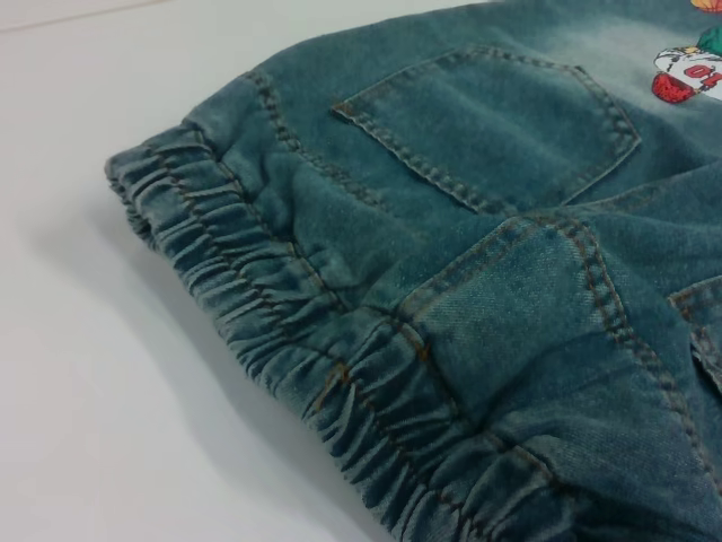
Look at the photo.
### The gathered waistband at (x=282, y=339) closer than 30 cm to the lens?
Yes.

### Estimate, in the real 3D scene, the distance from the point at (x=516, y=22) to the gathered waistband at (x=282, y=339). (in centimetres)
28.8 cm.

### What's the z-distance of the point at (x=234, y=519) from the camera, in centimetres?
20.2 cm.

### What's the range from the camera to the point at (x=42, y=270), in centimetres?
26.0 cm.

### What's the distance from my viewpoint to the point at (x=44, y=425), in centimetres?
21.7 cm.

